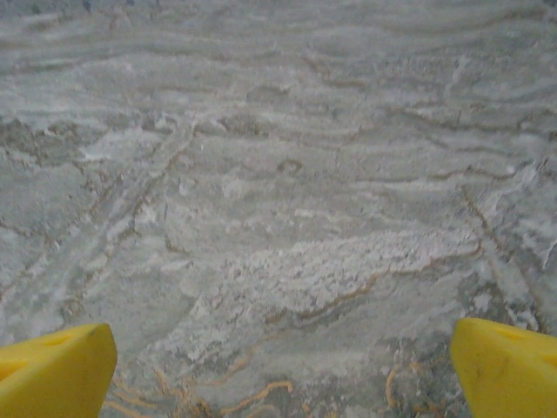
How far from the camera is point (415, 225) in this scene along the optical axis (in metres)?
0.173

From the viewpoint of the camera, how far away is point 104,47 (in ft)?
1.056

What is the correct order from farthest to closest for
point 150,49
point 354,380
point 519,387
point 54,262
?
point 150,49 > point 54,262 > point 354,380 > point 519,387

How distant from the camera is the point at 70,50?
1.063 ft

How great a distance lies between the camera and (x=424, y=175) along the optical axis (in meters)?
0.192

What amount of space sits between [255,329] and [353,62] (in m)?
0.218

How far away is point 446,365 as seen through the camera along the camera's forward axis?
0.133m

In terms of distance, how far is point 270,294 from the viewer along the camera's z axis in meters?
0.158

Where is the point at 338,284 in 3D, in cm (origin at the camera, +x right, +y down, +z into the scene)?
(2.7, 3.5, 15.8)

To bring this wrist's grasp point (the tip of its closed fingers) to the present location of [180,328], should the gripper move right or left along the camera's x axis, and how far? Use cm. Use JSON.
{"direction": "left", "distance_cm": 4.5}

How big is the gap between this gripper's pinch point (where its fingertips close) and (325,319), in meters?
0.060

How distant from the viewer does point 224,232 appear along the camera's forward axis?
18.1 cm

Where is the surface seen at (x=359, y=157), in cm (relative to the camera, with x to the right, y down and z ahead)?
(4.8, -3.2, 20.5)

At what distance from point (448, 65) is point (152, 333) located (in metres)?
0.267

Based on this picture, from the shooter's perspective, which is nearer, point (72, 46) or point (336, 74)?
point (336, 74)

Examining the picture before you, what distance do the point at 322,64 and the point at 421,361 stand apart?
22.4 centimetres

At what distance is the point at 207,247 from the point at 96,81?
20.6 cm

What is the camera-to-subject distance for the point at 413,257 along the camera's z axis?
6.40 inches

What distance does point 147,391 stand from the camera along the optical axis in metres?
0.137

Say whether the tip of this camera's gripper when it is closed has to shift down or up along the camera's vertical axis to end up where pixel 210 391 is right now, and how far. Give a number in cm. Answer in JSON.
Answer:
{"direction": "down", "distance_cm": 3.8}

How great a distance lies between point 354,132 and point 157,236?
0.136 metres

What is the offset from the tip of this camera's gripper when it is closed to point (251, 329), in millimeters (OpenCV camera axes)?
(-13, 17, 55)

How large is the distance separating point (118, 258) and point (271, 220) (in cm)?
8.3

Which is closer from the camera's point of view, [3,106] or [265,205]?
[265,205]

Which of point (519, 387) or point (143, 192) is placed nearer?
point (519, 387)

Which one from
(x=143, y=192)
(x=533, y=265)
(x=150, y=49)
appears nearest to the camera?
(x=533, y=265)

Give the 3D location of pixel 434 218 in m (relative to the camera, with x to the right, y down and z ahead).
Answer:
(0.080, 0.004, 0.175)
